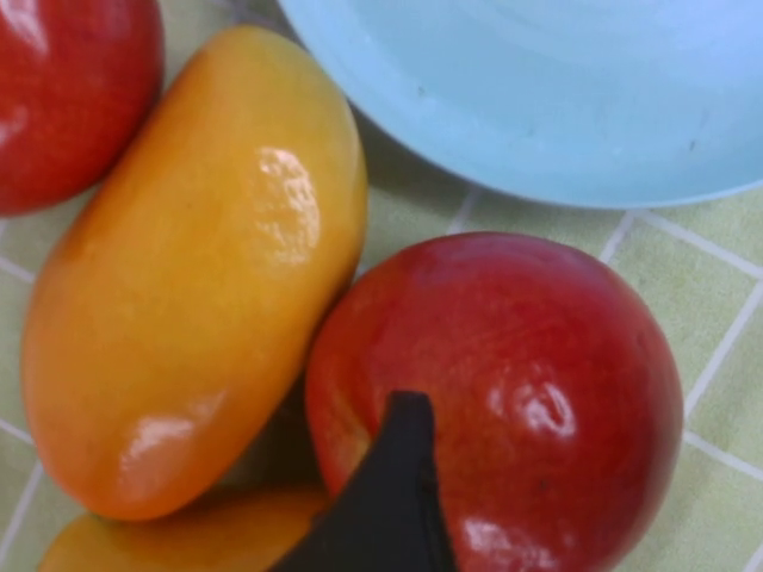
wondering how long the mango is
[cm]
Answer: 11.3
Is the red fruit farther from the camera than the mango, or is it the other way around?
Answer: mango
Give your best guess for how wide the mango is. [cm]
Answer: 6.1
